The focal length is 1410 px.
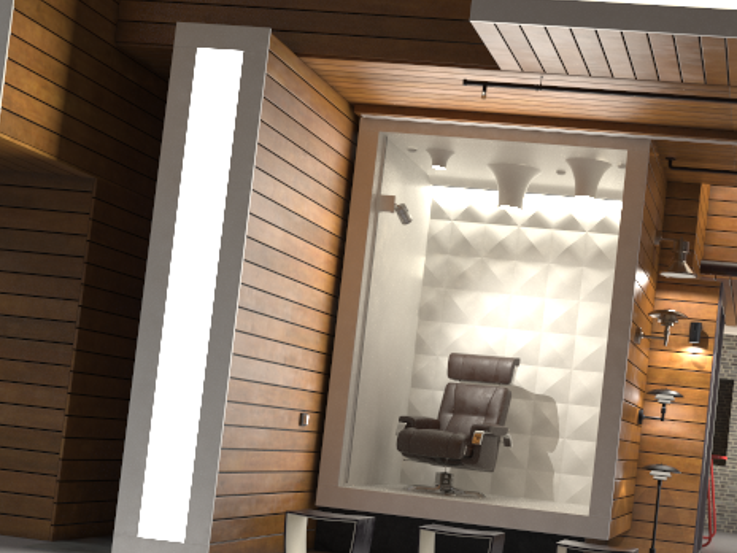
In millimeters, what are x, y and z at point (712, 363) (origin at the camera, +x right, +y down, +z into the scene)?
(2664, 665, 10700)

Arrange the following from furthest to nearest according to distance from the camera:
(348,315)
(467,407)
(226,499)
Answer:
(467,407) > (348,315) > (226,499)

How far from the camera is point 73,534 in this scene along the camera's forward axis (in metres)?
8.98

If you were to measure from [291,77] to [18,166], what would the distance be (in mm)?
1734

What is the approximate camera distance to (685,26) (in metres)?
7.15

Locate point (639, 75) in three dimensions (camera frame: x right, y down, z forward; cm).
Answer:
(155, -115, 804)

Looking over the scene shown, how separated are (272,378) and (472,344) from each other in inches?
112

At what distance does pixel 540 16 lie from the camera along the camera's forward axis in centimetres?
736

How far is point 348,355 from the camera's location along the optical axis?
969 centimetres

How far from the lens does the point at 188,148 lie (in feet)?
27.2

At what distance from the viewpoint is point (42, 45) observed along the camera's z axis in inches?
324

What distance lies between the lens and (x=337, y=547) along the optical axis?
9.73 m

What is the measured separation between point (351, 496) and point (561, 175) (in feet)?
9.55

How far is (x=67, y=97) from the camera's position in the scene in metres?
8.53

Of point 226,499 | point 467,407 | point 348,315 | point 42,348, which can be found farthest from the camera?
point 467,407

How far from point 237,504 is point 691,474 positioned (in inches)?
158

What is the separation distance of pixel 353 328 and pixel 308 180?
118cm

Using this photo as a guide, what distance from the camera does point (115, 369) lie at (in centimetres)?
936

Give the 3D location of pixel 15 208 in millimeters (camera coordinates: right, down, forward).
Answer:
(-2155, -403, 9067)

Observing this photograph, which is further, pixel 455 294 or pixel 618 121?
pixel 455 294

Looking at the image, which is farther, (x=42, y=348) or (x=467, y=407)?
(x=467, y=407)

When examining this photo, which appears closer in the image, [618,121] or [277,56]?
[277,56]

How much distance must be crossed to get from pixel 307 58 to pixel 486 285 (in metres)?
3.13
